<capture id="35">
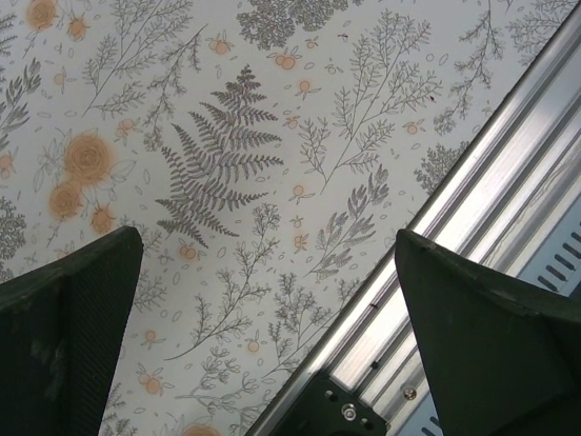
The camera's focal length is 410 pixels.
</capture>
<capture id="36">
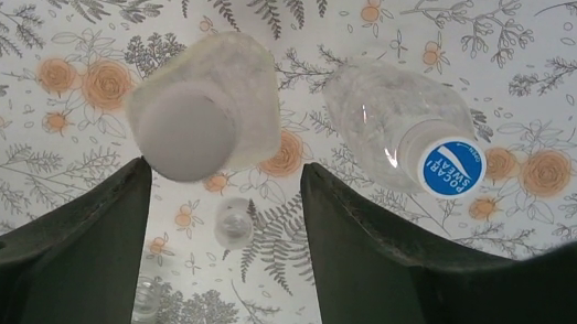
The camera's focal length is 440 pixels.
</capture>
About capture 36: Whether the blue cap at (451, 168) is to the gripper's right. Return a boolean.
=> true
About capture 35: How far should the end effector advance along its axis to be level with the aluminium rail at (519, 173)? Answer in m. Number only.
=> 0.143
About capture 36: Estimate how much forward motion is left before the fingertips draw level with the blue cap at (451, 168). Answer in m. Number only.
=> 0.019
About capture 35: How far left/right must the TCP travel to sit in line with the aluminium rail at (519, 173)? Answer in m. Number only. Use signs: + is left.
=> -0.207
